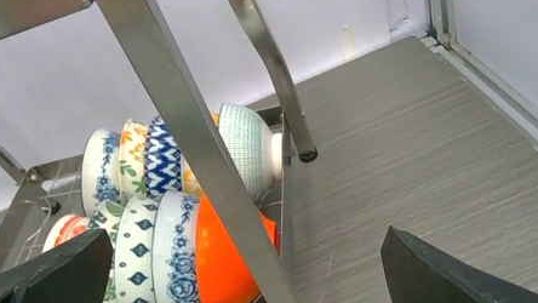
How far forward until the jaws are level with the plain orange bowl at (227,284)? 9.3 cm.
How much left-right adjustment before the fingers are lined up with the plain orange bowl at (227,284)? 1.7 cm left.
